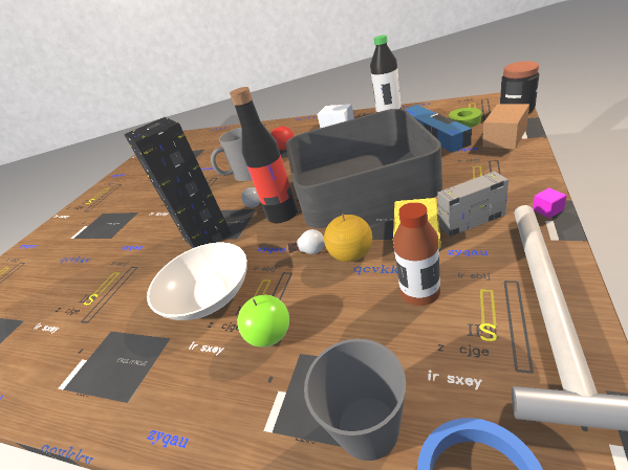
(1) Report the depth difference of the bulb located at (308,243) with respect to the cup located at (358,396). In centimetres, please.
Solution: 18.2 cm
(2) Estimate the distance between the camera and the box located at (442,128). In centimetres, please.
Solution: 73.9 cm
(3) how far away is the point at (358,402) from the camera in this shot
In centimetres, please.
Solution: 37.6 cm
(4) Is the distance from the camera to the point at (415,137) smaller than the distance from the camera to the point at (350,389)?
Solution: nope
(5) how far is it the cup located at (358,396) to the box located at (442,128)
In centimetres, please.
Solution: 56.7 cm
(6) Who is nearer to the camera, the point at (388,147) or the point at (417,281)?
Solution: the point at (417,281)
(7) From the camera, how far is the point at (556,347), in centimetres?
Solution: 35.5 cm
